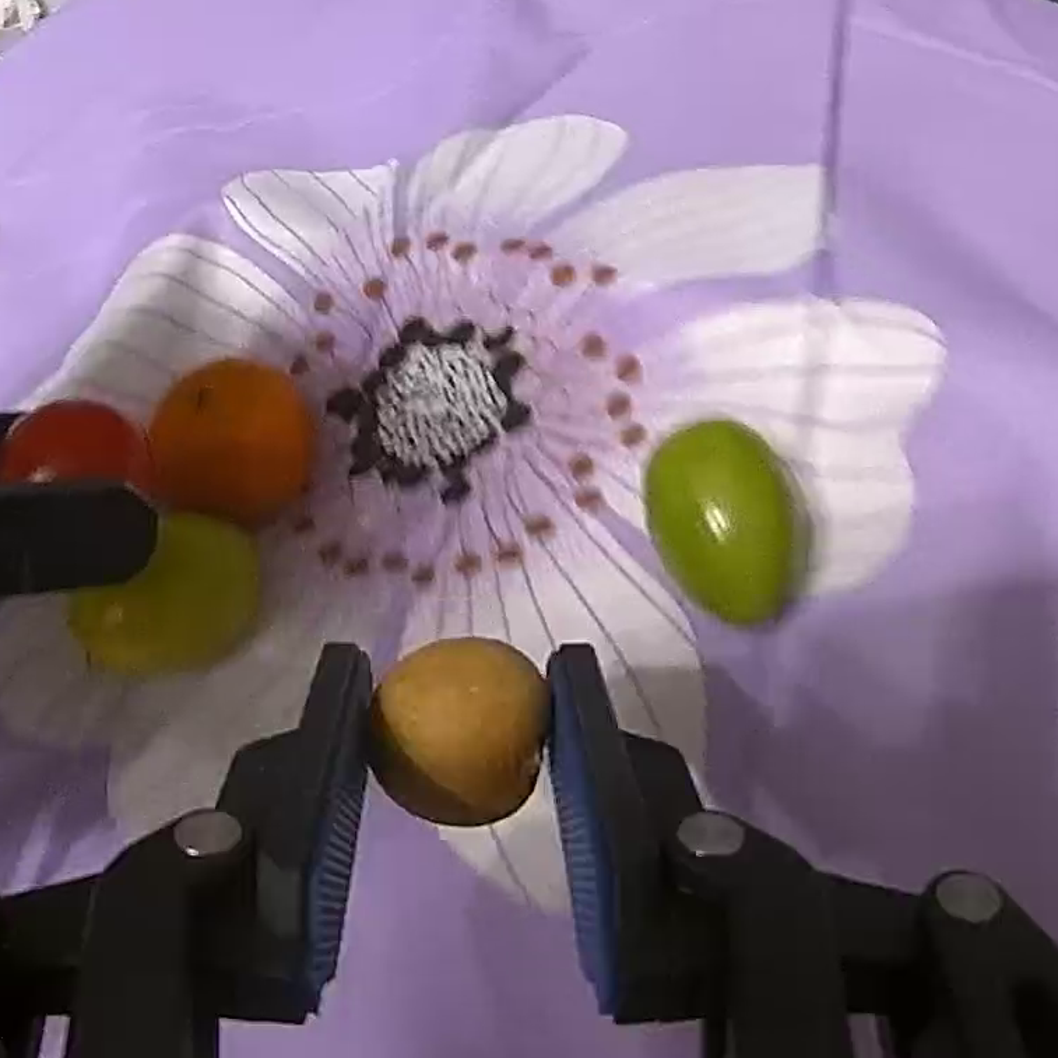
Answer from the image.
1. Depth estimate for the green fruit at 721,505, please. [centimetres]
16.8 cm
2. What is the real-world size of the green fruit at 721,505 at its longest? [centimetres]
4.4 cm
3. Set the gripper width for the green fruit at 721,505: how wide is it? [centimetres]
3.1 cm
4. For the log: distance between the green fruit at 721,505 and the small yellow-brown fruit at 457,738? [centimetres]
8.7 cm
